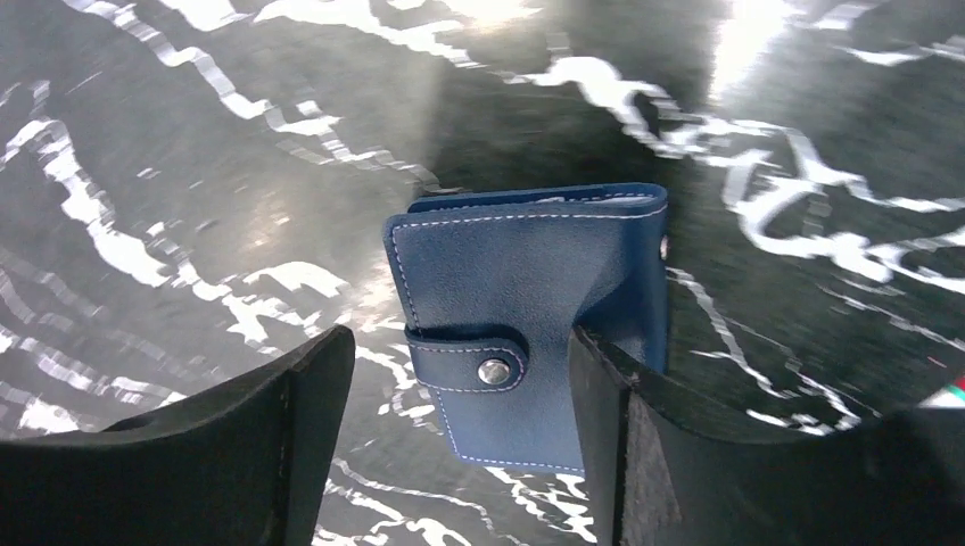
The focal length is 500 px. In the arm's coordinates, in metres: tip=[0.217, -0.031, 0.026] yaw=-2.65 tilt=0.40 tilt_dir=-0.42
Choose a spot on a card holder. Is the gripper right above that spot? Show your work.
Card holder: at (527, 264)
Where the gripper would land: (457, 336)
Gap right in the image ~ 0.020 m
Gap up in the image ~ 0.028 m
Image right, in the arm's axes = (cos(yaw), sin(yaw)) = (cos(-2.65), sin(-2.65)) = (-0.882, -0.472)
Image up, in the arm's axes = (-sin(yaw), cos(yaw)) = (0.472, -0.882)
Move = gap right * image right + gap up * image up = 0.020 * (-0.882, -0.472) + 0.028 * (0.472, -0.882) = (-0.004, -0.034) m
Target = tip + move = (0.217, -0.031) + (-0.004, -0.034) = (0.213, -0.065) m
Length of the move = sqrt((-0.004)**2 + (-0.034)**2) = 0.034 m
Lined up (within 0.02 m)? 0.034 >= 0.02, so no
